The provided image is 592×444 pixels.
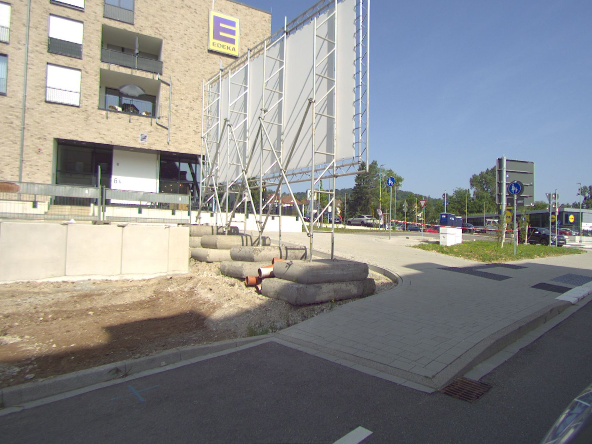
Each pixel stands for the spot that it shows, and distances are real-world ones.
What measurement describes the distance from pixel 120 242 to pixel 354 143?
16.8 feet

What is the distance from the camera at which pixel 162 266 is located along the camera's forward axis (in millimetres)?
8126

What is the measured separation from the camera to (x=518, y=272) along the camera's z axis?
9658 mm

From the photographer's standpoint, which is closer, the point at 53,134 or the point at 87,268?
the point at 87,268

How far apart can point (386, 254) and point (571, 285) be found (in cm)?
440

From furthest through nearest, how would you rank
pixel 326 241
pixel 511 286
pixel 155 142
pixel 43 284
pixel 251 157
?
pixel 155 142 > pixel 326 241 > pixel 251 157 > pixel 511 286 > pixel 43 284

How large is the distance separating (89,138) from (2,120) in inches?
185

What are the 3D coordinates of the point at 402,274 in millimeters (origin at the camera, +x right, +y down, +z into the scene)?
(2441, 1161, 8519)

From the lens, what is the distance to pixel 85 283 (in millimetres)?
6915

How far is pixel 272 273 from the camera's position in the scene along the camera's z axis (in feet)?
22.7

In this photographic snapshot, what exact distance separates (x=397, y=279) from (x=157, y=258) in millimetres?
5413

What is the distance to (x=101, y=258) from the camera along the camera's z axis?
288 inches

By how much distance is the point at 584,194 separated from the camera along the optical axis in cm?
5721

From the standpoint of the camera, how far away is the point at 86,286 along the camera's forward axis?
6.87 metres

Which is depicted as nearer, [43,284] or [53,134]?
[43,284]

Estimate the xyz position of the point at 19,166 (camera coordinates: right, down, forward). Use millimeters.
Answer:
(-16977, -3268, 22266)

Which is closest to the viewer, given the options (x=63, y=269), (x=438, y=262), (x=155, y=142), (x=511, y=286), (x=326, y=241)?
(x=63, y=269)

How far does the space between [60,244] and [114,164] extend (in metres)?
22.0

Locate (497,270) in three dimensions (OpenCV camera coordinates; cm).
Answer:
(521, 121, 960)

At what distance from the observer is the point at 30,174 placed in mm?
22535

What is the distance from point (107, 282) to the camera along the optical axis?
7.18m

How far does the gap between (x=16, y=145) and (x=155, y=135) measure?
8.16 meters

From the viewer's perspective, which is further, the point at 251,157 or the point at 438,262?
the point at 438,262
